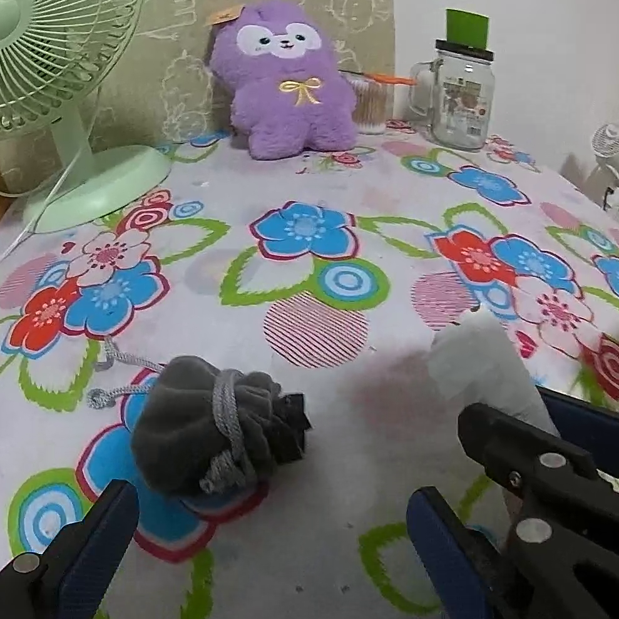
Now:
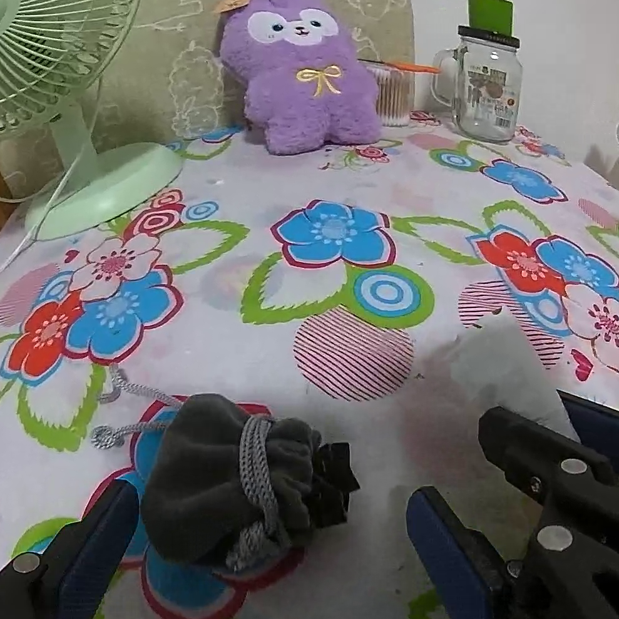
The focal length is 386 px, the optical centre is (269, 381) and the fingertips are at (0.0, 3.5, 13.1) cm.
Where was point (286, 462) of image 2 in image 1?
[250, 402]
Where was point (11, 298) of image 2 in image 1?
[11, 284]
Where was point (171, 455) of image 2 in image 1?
[157, 401]
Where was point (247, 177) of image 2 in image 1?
[230, 179]
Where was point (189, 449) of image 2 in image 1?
[170, 393]
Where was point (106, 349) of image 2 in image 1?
[101, 327]
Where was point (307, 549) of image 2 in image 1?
[270, 484]
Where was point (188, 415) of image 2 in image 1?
[171, 370]
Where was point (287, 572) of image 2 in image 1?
[254, 506]
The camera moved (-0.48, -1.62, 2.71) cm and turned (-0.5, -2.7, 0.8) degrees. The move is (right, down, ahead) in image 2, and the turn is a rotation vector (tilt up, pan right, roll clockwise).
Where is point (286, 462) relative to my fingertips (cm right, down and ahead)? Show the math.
Match in image 1: (250, 402)
Lens distortion: small
Without the rotation = (250, 402) rotated by (0.5, 2.7, -0.8) degrees = (268, 399)
Parallax in y = 399 - 462 = -63 px
Pixels from centre = 399 - 381 = 18 px
Depth = (focal length * move down - pixels from centre * move ahead) / parallax = (386 * (-1.62) - 18 * 2.71) / (-63) = (-625.32 - 48.78) / (-63) = -674.1 / (-63) = 10.7 cm
Right of the camera = (x - centre x) * depth / focal length = (286 - 269) * 10.7 / 386 = 0.5 cm
Down from the camera = (y - centre y) * depth / focal length = (462 - 381) * 10.7 / 386 = 2.2 cm
Offset = (right, down, depth) - fingertips = (0.5, 2.2, 10.7) - (0.0, 3.5, 13.1) = (0.5, -1.3, -2.4) cm
Is that point where the fingertips would close? maybe
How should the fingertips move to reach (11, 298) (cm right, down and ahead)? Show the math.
Match in image 1: (11, 284)
Lens distortion: too large to triangulate
Depth ≈ 24.0 cm
Right of the camera ≈ -19.6 cm
Down from the camera ≈ -6.2 cm
Offset = (right, down, depth) - fingertips = (-19.6, -6.2, 24.0) - (0.0, 3.5, 13.1) = (-19.6, -9.7, 10.9) cm
Is that point where the fingertips would close? no
